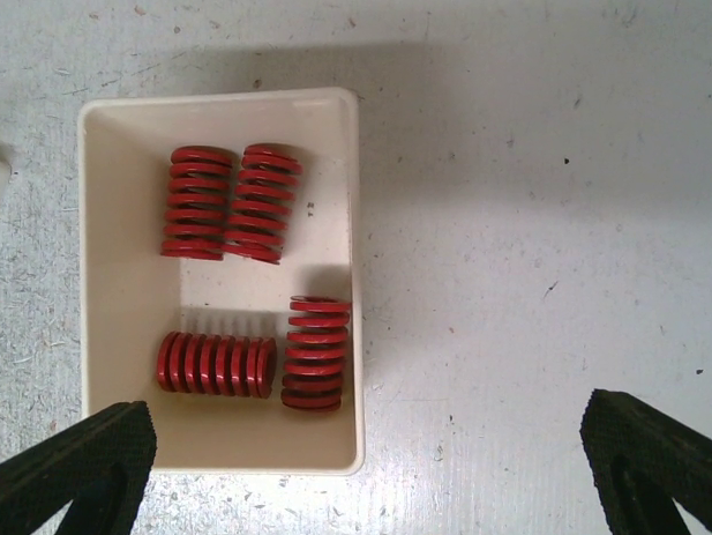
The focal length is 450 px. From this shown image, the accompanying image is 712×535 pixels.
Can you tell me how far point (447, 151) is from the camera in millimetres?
234

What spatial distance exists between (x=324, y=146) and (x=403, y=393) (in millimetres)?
134

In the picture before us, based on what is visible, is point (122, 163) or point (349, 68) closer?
point (122, 163)

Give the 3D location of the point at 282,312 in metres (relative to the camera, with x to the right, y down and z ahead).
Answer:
(-0.039, 0.024, 0.237)

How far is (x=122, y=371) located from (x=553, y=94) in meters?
0.247

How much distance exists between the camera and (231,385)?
0.215m

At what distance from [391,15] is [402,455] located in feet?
0.762

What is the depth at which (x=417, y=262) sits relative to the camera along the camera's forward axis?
9.24 inches

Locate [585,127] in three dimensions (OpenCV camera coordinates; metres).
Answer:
(0.119, -0.073, 0.231)

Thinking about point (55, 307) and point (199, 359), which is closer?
point (199, 359)

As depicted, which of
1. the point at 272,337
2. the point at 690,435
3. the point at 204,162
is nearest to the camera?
the point at 690,435

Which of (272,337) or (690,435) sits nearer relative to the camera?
(690,435)

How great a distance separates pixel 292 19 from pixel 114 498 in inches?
9.23

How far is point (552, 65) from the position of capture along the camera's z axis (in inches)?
9.11

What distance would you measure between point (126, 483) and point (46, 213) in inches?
8.38

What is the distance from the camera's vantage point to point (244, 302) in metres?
0.238

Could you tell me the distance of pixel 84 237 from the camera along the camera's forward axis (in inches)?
6.76

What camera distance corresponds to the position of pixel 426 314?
235mm

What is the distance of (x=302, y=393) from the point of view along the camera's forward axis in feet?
0.688

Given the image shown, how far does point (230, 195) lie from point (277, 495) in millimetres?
159

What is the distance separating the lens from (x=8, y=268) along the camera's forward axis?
24.4 cm

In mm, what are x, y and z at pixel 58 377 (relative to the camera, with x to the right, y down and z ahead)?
(-163, 60, 243)

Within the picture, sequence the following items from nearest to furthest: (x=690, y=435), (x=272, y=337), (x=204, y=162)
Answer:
(x=690, y=435), (x=204, y=162), (x=272, y=337)
